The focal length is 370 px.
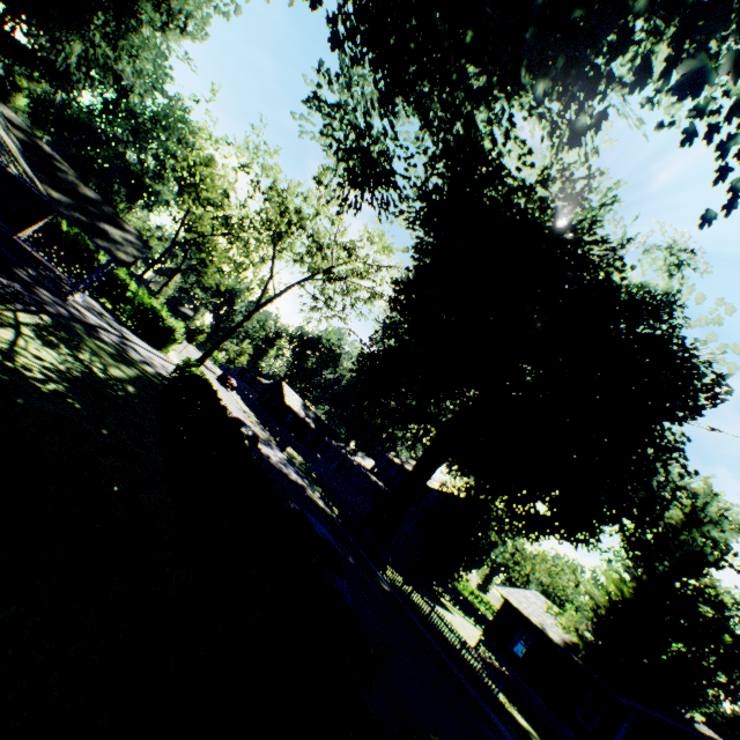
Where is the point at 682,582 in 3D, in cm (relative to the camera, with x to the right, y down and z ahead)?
(2226, 1510, 2633)

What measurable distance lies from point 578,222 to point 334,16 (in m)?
15.9

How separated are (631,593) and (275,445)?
33.3m

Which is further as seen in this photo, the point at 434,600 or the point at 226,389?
the point at 226,389

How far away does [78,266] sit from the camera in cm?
2838

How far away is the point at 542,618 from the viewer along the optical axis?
2759 cm

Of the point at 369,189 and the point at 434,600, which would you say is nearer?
the point at 369,189

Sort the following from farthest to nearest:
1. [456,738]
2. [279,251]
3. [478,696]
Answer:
1. [279,251]
2. [478,696]
3. [456,738]

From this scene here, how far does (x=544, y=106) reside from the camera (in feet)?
51.4

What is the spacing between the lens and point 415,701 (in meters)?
11.4

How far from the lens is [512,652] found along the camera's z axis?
26734 mm

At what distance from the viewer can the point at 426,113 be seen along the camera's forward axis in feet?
41.1

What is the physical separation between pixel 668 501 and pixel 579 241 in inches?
706

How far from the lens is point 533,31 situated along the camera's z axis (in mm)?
3561

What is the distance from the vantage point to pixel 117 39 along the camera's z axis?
838 inches

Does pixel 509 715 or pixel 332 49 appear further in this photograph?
pixel 509 715

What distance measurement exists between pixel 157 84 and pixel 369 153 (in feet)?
86.2

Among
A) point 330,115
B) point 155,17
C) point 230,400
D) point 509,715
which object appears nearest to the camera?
point 330,115

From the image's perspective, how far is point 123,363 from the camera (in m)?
19.1

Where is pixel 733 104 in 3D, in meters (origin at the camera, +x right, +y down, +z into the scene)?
(3.79, -2.77, 3.86)

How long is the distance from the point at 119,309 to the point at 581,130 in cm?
3721

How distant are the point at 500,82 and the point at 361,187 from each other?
702 centimetres

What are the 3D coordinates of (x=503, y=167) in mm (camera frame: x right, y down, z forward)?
(5284, -8029, 14641)
